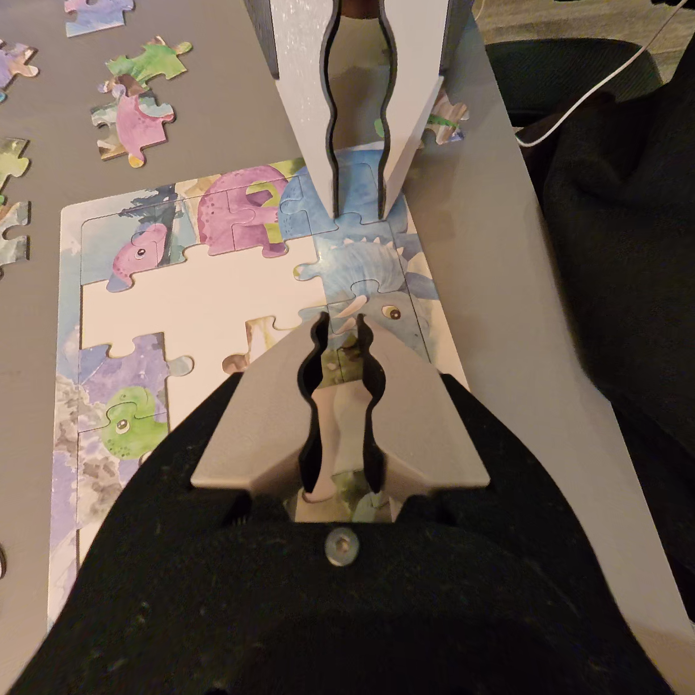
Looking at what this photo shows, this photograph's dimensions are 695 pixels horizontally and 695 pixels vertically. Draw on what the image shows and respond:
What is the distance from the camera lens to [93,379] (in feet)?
0.522

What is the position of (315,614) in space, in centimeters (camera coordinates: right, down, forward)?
(-0.5, 3.9, 4.3)

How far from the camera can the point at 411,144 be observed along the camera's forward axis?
0.463 feet

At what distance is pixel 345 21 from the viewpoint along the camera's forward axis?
226 millimetres

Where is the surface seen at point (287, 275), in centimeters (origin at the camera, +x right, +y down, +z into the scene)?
(-3.6, -4.3, 17.2)

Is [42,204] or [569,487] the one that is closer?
[569,487]

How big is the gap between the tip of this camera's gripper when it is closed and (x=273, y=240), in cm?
7.2

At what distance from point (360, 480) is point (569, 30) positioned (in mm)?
1860

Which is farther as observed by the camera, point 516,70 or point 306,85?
point 516,70

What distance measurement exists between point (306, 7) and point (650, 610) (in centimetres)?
28.5

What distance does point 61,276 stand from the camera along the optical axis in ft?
0.578

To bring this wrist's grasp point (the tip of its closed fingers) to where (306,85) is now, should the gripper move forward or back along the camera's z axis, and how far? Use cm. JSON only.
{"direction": "back", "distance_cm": 2.6}

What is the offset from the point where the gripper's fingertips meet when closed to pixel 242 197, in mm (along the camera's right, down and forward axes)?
(-67, -82, 34)

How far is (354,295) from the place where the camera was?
0.550 ft

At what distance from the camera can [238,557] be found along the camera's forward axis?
0.159ft

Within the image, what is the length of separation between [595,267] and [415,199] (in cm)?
10.4

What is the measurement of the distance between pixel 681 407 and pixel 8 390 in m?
0.321

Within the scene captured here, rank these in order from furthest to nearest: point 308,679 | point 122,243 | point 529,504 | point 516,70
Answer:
point 516,70
point 122,243
point 529,504
point 308,679

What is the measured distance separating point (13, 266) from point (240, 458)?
22.5 cm

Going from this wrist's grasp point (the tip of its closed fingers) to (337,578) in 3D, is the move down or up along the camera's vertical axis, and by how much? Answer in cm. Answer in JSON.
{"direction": "down", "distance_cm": 5.1}

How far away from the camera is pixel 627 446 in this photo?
14.6 cm

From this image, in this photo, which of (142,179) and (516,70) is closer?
(142,179)

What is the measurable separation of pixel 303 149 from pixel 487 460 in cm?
15.6

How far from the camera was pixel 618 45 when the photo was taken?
10.94 inches

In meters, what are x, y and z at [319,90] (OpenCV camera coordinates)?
(-0.012, -0.112, 0.127)

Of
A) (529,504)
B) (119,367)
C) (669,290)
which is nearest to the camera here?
(529,504)

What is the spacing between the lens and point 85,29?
0.231 metres
